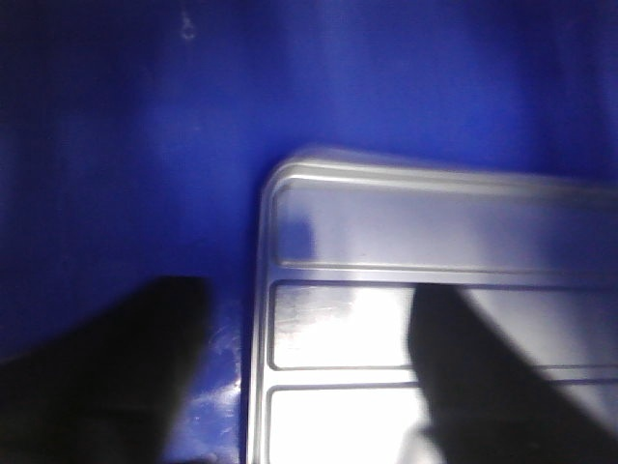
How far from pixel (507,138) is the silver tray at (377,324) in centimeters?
11.8
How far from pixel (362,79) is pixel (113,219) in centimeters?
13.4
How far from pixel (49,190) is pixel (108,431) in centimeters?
15.9
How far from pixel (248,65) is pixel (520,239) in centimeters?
15.2
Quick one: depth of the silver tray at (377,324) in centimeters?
20.0
